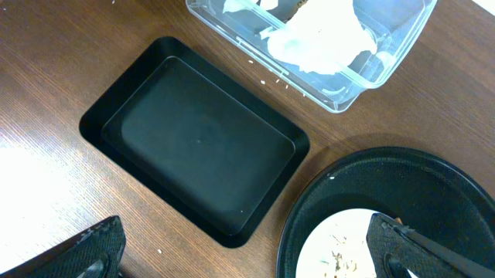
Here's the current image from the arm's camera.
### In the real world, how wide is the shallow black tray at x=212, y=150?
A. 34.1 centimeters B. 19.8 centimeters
B

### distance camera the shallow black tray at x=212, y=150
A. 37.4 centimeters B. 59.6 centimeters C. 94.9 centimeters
A

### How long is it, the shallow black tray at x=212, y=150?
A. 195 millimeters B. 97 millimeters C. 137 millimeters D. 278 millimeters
D

